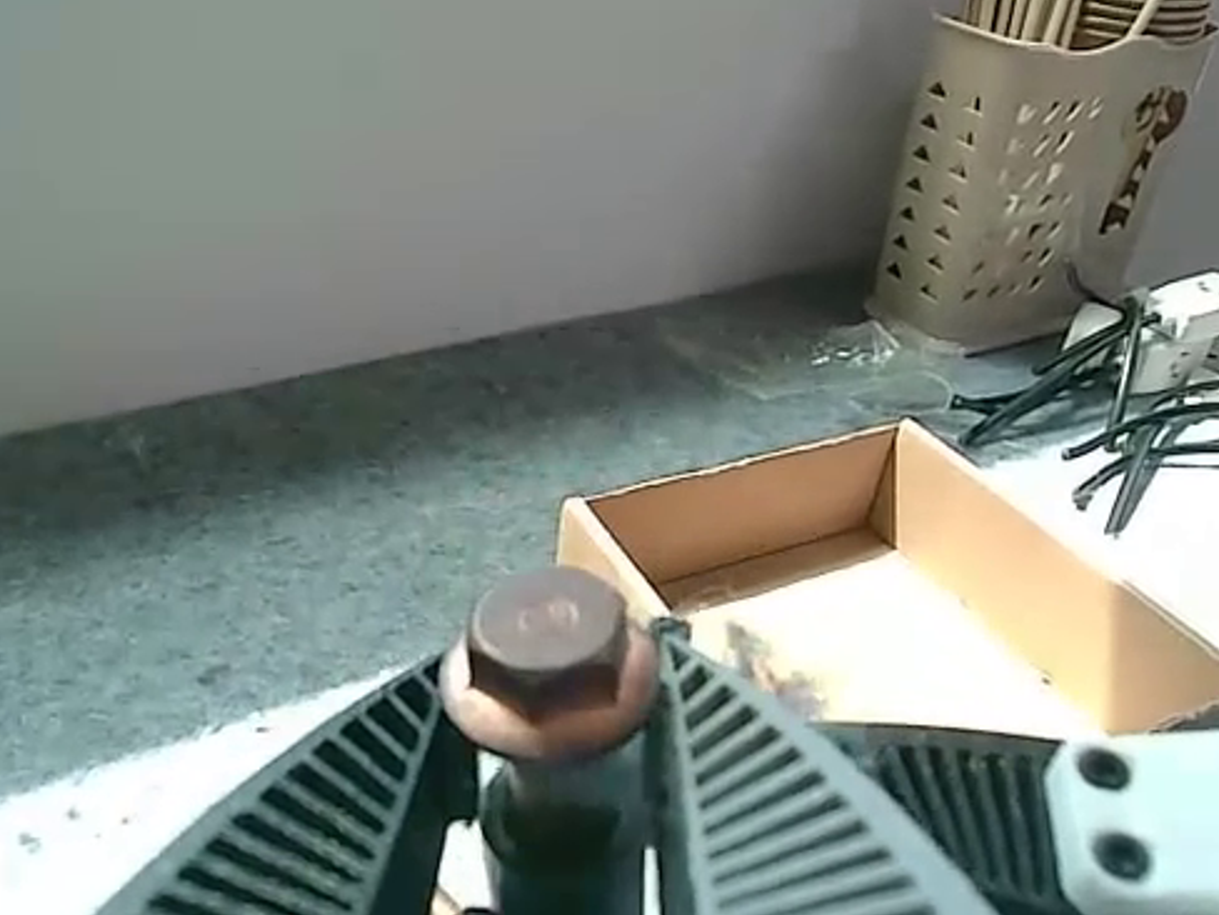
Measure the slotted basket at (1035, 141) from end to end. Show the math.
Real size ~ 15.0 cm
Endpoints: (988, 349), (1070, 51)
Size in the image = sqrt((1070 - 988)**2 + (349 - 51)**2) = 309 px
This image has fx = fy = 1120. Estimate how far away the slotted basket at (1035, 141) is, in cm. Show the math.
Distance = focal length * real size / size in the image = 1120 * 15.0 / 309 = 54.4 cm
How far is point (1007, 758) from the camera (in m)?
0.126
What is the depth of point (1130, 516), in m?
0.474
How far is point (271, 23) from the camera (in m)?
0.438
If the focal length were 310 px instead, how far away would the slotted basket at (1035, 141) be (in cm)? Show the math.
Distance = focal length * real size / size in the image = 310 * 15.0 / 309 = 15.0 cm
